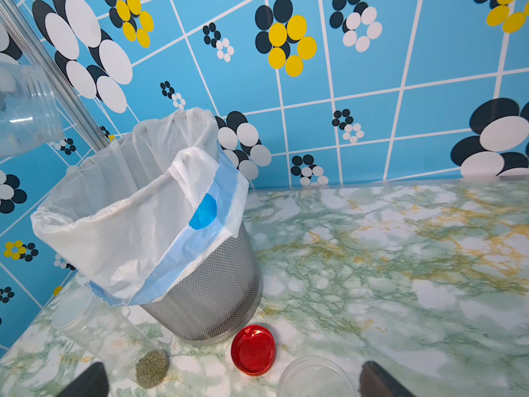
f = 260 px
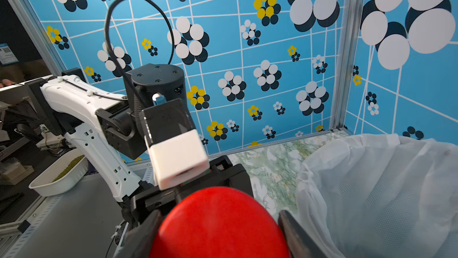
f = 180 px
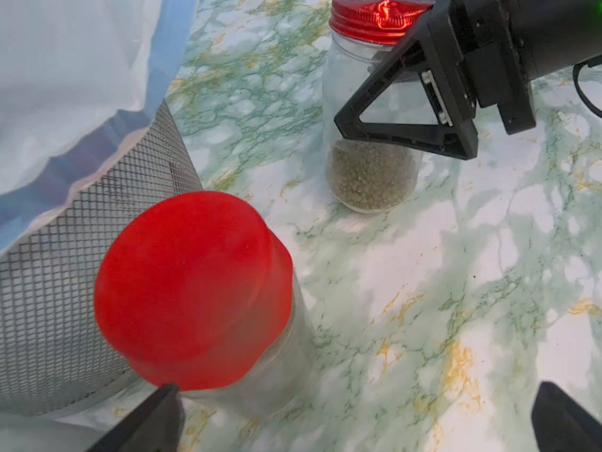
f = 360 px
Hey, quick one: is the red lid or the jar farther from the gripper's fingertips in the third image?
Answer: jar
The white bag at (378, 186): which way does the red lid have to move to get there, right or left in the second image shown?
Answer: right
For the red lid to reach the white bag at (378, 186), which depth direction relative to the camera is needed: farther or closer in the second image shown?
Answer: farther
